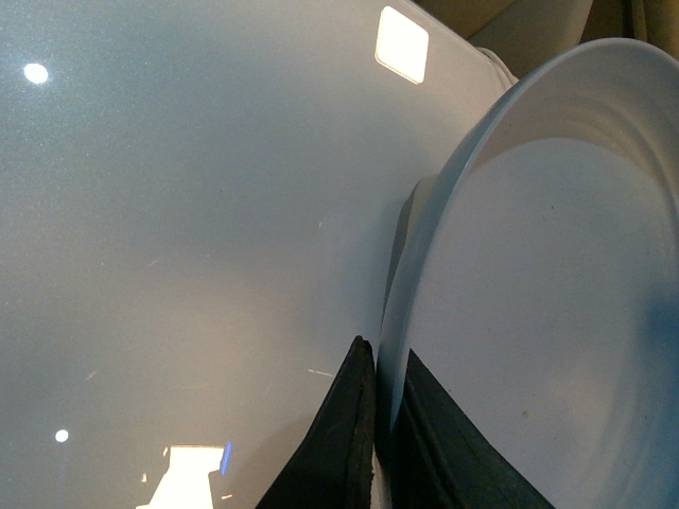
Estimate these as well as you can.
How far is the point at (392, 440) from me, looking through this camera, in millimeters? 82 millimeters.
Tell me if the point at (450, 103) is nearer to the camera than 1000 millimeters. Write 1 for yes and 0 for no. 1
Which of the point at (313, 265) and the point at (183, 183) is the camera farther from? The point at (313, 265).
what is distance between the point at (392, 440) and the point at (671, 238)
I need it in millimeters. 162 millimeters.
